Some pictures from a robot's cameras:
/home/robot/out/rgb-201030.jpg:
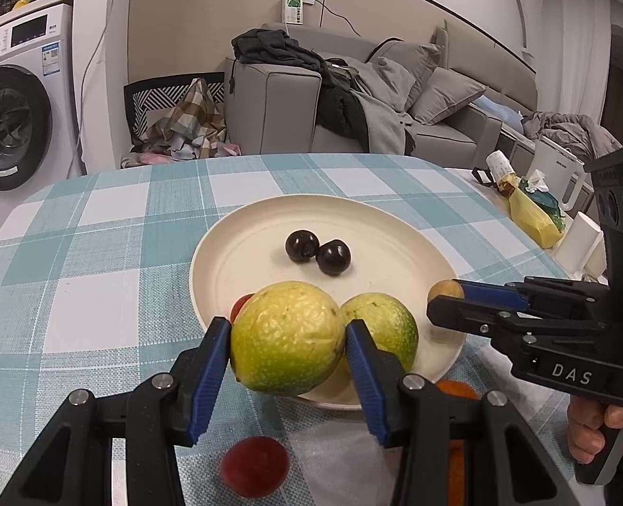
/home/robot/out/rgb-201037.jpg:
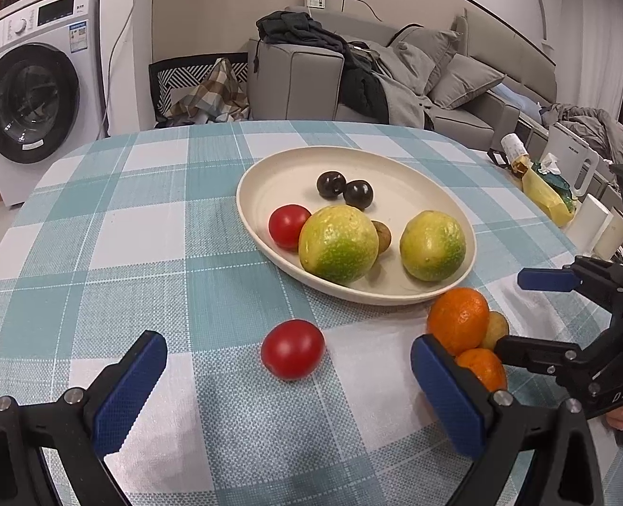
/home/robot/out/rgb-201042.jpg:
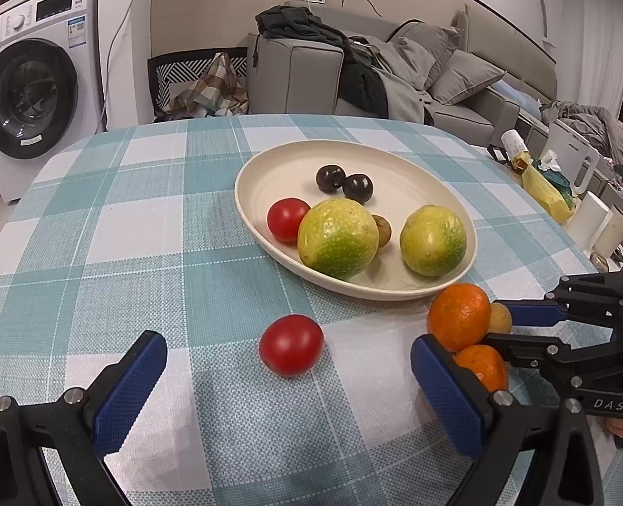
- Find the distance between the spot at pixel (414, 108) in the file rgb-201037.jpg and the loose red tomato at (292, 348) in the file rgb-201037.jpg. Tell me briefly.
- Roughly 1.103 metres.
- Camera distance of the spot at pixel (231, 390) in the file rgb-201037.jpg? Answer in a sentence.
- The depth is 0.131 metres.
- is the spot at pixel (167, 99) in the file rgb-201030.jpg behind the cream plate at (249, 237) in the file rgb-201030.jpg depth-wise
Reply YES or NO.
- YES
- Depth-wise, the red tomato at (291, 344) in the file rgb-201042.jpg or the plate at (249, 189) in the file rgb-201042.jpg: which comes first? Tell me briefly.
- The red tomato.
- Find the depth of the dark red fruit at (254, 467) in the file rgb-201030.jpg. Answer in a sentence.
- The dark red fruit at (254, 467) in the file rgb-201030.jpg sits about 0.095 metres away.
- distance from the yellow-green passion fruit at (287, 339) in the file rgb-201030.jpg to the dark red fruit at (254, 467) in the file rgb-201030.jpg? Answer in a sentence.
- That's roughly 0.060 metres.
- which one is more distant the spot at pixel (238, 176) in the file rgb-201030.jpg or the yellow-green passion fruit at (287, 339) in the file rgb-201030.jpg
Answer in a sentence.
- The spot at pixel (238, 176) in the file rgb-201030.jpg is further away.
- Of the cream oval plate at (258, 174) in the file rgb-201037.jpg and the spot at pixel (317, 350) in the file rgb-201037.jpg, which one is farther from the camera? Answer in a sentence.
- The cream oval plate at (258, 174) in the file rgb-201037.jpg, it's more distant.
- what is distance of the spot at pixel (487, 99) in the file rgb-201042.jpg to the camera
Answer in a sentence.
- The camera is 1.234 metres from the spot at pixel (487, 99) in the file rgb-201042.jpg.
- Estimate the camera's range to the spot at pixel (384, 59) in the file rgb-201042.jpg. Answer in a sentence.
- That's 1.012 metres.
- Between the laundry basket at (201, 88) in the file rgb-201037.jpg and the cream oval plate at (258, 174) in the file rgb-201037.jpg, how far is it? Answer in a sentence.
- It comes to 1.318 metres.
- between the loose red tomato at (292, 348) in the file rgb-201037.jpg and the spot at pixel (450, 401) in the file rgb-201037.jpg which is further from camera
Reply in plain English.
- Farther: the loose red tomato at (292, 348) in the file rgb-201037.jpg
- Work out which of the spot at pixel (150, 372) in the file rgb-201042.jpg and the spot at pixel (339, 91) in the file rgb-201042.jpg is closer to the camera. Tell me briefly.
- Closer: the spot at pixel (150, 372) in the file rgb-201042.jpg
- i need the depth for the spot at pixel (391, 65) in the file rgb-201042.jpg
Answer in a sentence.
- The depth is 1.016 metres.
